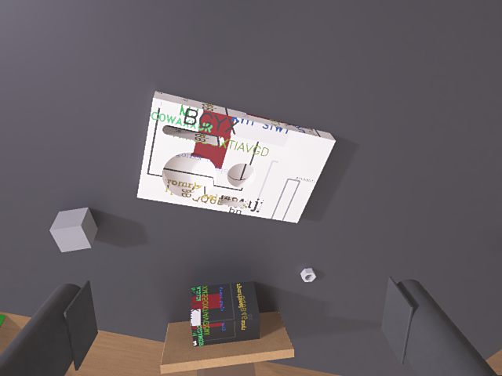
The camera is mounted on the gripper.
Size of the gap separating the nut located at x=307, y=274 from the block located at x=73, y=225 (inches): 7.9
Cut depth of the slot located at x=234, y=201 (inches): 0.3
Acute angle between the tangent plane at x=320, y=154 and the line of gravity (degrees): 90
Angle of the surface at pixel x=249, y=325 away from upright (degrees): 90
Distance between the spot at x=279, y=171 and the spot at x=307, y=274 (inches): 5.3
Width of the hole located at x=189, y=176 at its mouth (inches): 1.6
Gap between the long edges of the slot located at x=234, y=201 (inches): 0.4
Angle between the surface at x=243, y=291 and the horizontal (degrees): 90
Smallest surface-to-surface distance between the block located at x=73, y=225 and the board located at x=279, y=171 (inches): 1.8
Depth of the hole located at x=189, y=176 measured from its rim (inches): 0.5
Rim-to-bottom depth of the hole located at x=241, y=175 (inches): 0.5
